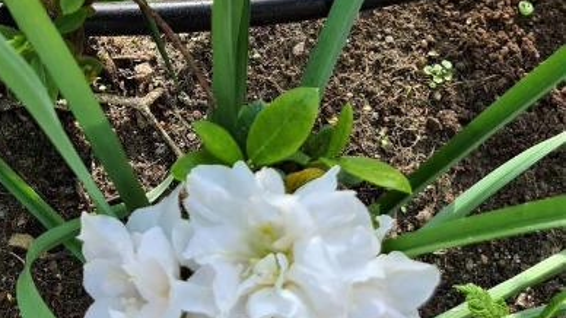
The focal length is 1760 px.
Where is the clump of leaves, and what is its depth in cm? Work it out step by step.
Position in the image: (289, 145)
Opposite edges: (193, 130), (403, 174)
Span in the image = sqrt((403 - 193)^2 + (174 - 130)^2) = 215 px
Actual span: about 8.3 cm
Distance = focal length * actual span / span in the image = 1760 * 8.3 / 215 = 67.9 cm
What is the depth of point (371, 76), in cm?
94.5
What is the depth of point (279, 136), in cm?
67.2
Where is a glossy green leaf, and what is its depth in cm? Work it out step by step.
Position in the image: (282, 126)
Opposite edges: (251, 162), (314, 89)
Span in the image = sqrt((314 - 251)^2 + (162 - 89)^2) = 96 px
Actual span: about 3.7 cm
Distance = focal length * actual span / span in the image = 1760 * 3.7 / 96 = 67.8 cm
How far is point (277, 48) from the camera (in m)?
0.955
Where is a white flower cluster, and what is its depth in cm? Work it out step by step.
Position in the image: (250, 289)
Opposite edges: (86, 289), (431, 292)
Span in the image = sqrt((431 - 86)^2 + (292 - 289)^2) = 345 px
Actual span: about 12.4 cm
Distance = focal length * actual span / span in the image = 1760 * 12.4 / 345 = 63.3 cm
